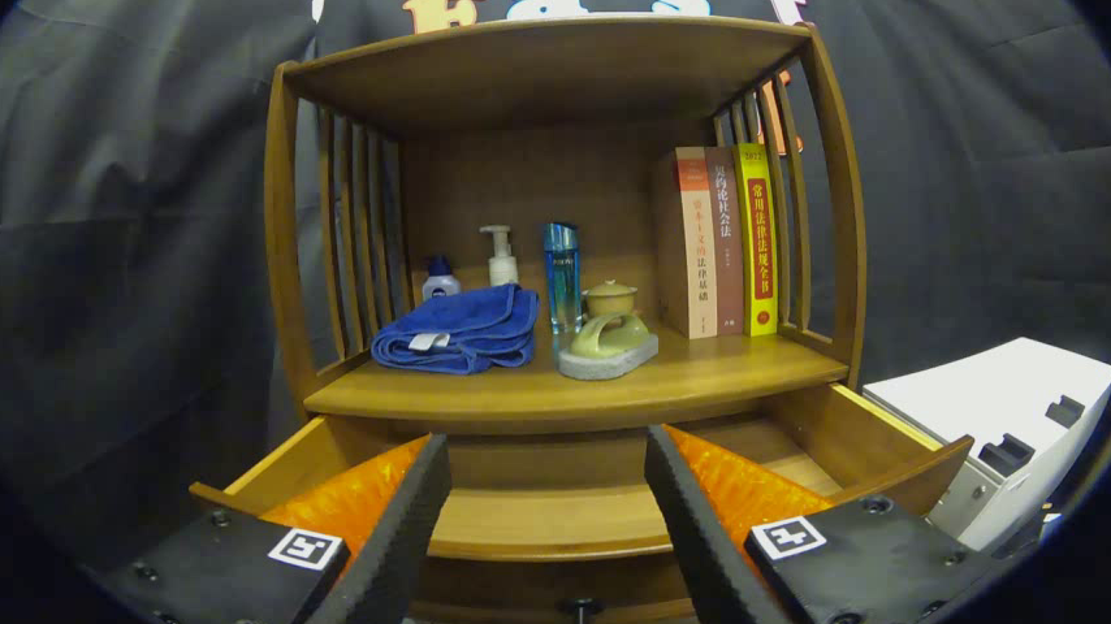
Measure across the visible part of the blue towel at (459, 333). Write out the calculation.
Physical size ≈ 20.3 cm
Edge pixels: (372, 347), (535, 321)
Size in pixels = √((535 - 372)² + (347 - 321)²) = 165 px
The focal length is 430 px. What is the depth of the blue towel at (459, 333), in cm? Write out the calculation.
Depth = focal length × physical size / size in pixels = 430 × 20.3 / 165 = 52.9 cm
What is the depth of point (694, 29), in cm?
34.5
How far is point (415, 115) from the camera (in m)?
0.562
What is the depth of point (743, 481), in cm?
9.8
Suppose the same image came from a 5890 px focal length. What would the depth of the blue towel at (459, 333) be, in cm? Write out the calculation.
Depth = focal length × physical size / size in pixels = 5890 × 20.3 / 165 = 724.6 cm
